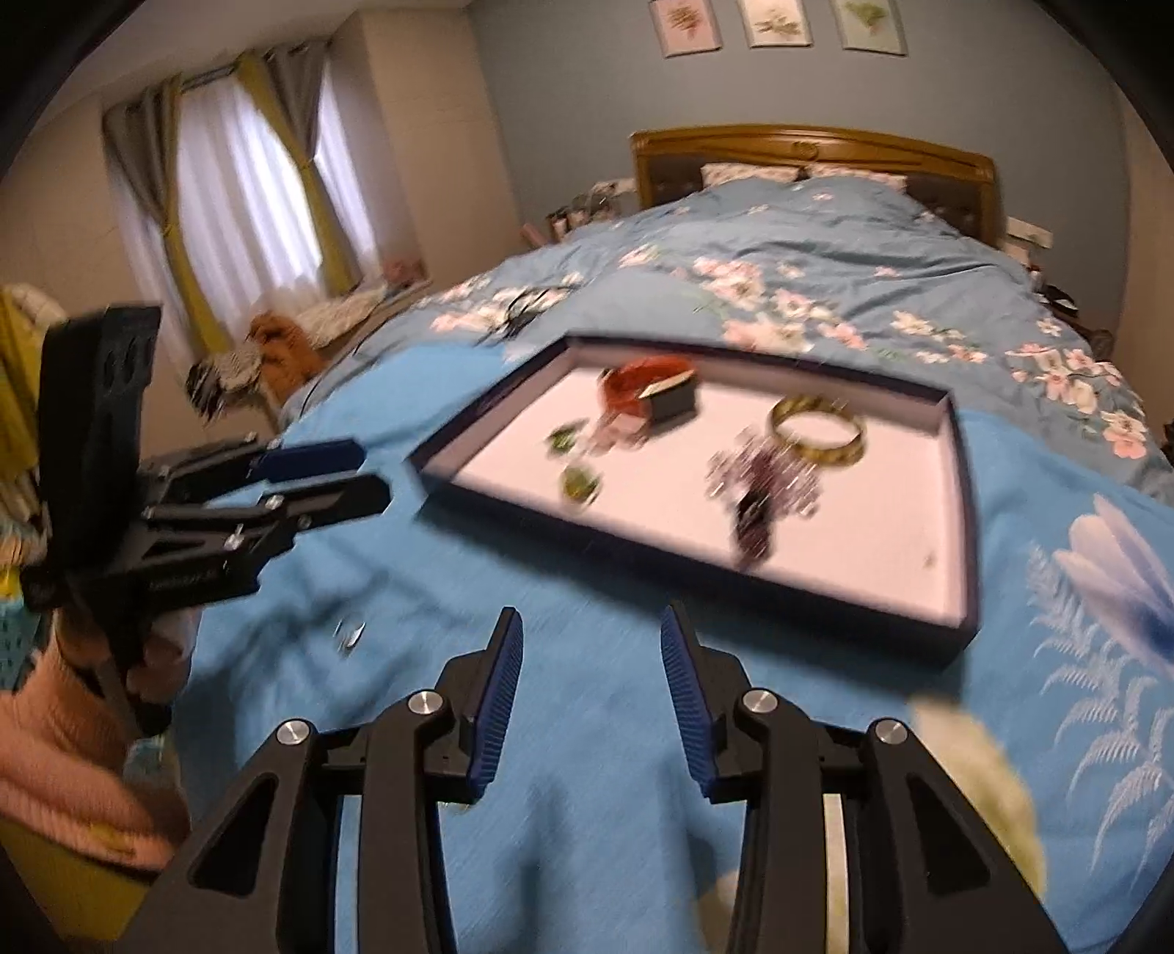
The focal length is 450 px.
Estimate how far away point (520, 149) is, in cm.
214.7
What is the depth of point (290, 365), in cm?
162.0
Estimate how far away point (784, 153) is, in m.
1.423
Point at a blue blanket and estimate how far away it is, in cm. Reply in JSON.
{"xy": [593, 846], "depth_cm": 11.9}
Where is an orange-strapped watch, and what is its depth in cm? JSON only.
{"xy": [670, 389], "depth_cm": 27.2}
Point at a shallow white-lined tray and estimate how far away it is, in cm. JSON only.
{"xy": [886, 541], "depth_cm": 18.4}
